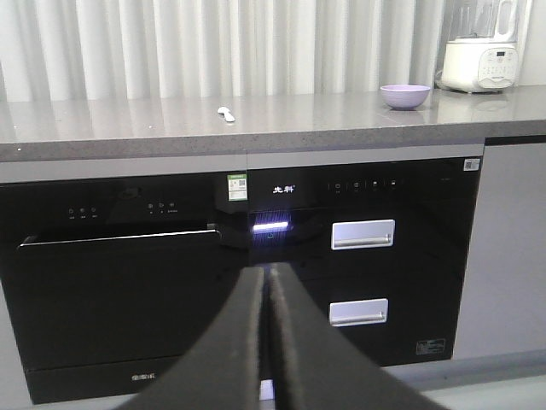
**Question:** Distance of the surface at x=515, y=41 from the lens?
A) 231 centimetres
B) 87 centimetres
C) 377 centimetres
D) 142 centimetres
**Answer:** D

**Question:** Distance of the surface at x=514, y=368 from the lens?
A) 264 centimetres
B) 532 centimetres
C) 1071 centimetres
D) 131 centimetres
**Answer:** D

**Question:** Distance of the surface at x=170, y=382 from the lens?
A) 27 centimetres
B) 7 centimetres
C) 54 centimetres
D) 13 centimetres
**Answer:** B

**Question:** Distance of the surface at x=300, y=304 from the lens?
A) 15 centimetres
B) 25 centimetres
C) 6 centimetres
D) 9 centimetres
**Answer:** D

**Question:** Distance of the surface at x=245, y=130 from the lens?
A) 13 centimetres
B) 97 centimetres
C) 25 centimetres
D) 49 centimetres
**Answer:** B

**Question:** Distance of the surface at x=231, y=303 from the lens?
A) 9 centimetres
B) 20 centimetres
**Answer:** A

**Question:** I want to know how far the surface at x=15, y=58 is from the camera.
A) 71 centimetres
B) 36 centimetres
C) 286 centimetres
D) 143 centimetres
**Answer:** D

